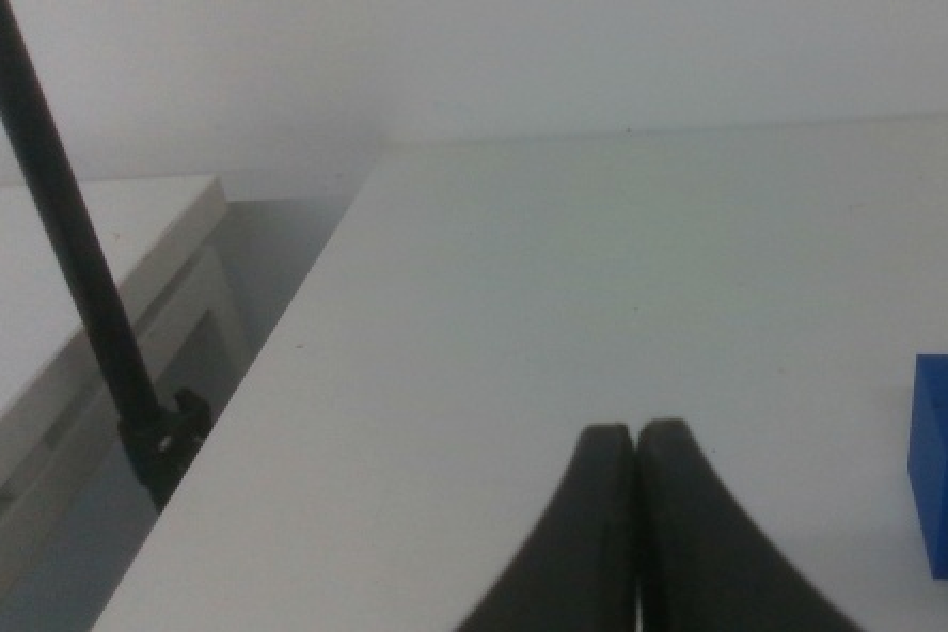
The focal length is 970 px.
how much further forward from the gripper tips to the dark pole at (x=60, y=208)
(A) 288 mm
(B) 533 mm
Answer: A
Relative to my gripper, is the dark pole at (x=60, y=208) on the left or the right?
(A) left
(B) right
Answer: A
